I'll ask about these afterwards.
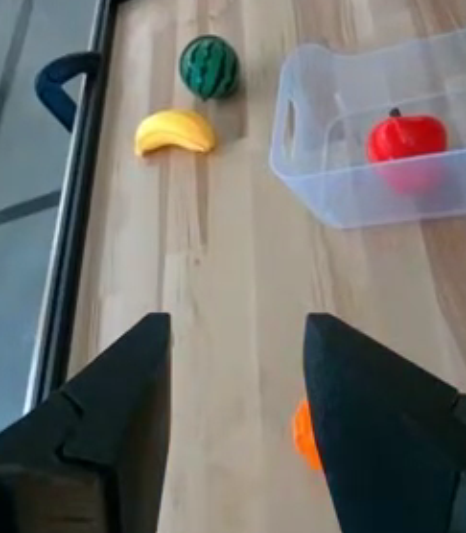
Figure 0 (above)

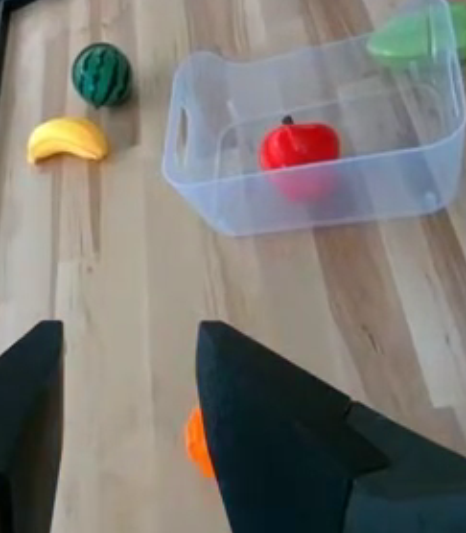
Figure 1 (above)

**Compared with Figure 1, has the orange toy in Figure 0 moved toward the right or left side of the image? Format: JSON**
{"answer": "right"}

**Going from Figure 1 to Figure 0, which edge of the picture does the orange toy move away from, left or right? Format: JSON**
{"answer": "left"}

